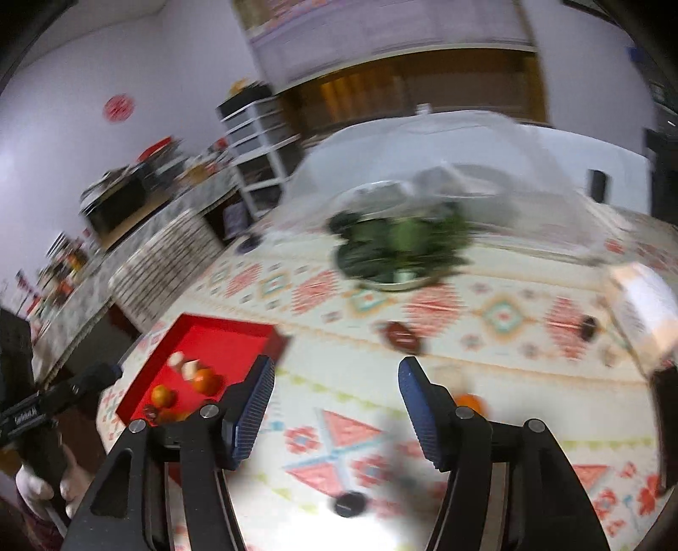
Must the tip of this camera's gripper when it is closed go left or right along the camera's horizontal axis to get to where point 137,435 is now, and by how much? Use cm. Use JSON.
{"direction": "left", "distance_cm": 6.3}

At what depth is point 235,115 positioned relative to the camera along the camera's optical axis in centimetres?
121.6

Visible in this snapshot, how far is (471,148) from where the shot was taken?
36.2 centimetres

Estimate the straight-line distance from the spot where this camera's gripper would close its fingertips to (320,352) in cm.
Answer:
19.0

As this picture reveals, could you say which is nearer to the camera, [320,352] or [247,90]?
[320,352]

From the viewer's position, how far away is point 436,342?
0.900 feet

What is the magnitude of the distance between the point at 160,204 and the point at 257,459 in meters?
1.490

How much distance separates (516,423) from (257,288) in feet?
1.461

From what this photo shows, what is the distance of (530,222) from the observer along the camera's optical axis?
0.306 metres

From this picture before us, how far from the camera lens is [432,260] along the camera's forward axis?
1.032 ft

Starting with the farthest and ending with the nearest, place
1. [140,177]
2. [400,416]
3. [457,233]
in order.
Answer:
[140,177] > [457,233] > [400,416]

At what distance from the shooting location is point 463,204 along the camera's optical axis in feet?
1.115

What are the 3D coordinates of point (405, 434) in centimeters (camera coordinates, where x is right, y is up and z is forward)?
(6.5, -13.1, 20.9)

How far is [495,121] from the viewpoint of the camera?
12.20 inches

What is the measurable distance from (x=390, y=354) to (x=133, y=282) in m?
0.747

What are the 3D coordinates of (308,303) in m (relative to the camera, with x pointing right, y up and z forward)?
(-0.040, -0.016, 0.391)

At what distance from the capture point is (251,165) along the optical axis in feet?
4.738

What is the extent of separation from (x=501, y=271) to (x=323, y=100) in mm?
1588

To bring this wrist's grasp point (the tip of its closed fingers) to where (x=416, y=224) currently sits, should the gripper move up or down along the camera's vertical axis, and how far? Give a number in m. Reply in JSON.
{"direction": "up", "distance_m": 0.130}

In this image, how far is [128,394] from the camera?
0.998ft

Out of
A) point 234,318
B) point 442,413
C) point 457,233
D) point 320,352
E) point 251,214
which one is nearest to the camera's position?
point 442,413

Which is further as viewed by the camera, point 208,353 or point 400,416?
point 208,353

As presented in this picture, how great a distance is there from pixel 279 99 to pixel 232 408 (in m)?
1.767

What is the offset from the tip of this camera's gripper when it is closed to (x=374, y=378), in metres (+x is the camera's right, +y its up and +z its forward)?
(0.042, -0.055, 0.137)

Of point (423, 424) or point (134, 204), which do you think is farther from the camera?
point (134, 204)

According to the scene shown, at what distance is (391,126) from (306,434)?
0.537 meters

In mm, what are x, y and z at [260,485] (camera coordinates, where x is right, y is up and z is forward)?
(-75, -194, 202)
